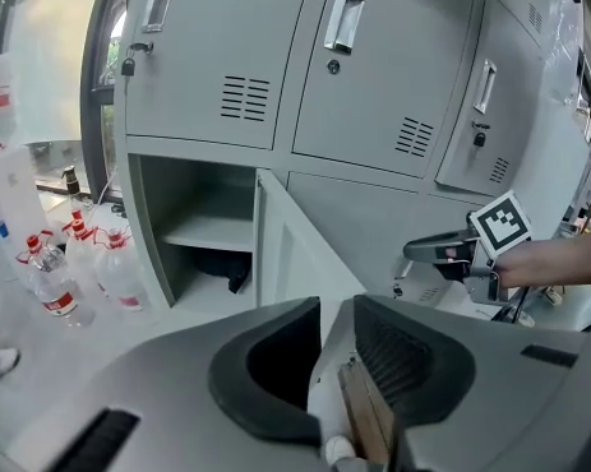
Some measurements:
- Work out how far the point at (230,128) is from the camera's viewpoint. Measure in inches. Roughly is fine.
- 10 in
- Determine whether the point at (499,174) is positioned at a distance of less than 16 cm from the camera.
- No
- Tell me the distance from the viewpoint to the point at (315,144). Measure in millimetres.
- 282 mm
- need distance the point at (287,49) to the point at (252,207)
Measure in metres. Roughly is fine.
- 0.45 m
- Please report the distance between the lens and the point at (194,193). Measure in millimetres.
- 624 mm
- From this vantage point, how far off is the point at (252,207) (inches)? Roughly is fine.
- 24 in
